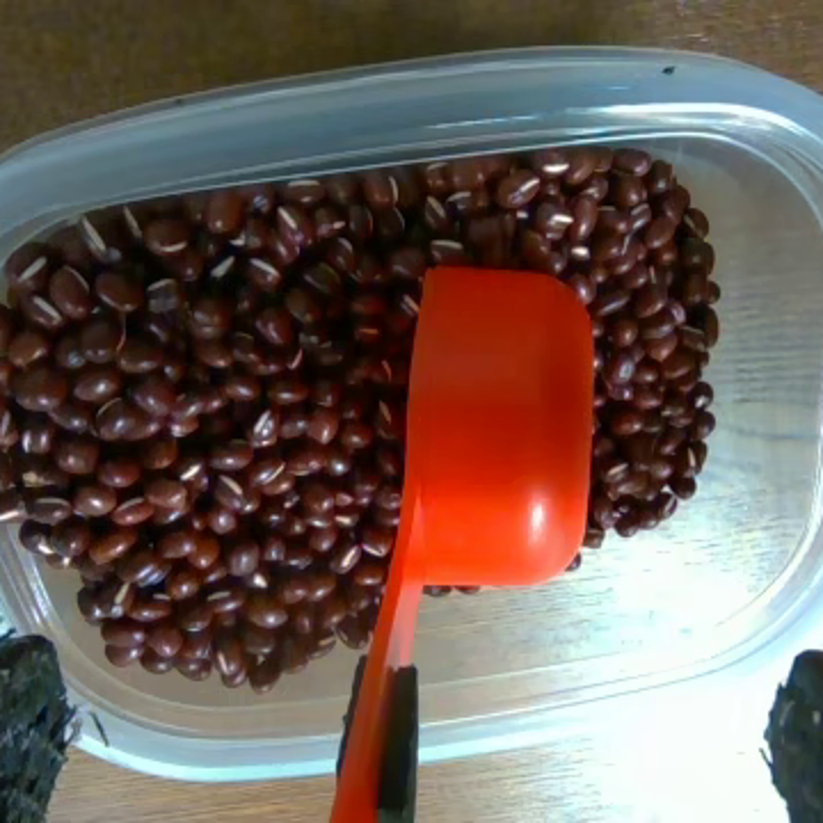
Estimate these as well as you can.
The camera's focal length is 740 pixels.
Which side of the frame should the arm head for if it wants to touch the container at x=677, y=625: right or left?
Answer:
right
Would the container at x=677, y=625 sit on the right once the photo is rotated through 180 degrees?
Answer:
no
